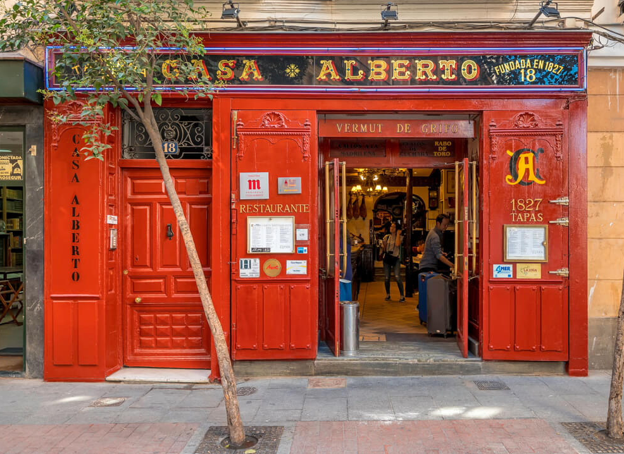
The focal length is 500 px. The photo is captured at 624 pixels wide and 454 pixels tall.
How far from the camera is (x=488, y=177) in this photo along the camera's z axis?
686 cm

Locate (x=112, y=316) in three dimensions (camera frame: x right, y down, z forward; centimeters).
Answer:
(-274, 123, 691)

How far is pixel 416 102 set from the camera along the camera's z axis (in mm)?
6891

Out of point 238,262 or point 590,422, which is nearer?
point 590,422

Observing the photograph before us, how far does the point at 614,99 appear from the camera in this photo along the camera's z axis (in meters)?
6.97

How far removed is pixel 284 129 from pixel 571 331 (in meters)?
4.71

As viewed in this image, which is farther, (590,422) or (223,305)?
(223,305)

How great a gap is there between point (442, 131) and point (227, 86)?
3.06 metres

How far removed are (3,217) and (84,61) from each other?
141 inches

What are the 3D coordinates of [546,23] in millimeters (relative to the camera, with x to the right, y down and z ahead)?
(3213, -2797, 6871)

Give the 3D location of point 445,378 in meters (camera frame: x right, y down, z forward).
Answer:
(1.76, 2.01, 6.65)

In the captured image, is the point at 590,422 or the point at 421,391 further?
the point at 421,391

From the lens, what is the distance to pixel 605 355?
272 inches

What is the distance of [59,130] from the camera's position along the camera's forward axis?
22.0ft

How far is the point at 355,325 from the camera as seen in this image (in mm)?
7132

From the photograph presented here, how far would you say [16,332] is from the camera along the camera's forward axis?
8341 millimetres

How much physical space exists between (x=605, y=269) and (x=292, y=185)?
4.47 m

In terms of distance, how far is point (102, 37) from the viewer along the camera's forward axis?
199 inches

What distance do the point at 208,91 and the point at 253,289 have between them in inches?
105

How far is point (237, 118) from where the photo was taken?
684 cm

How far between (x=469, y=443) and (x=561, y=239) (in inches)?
133
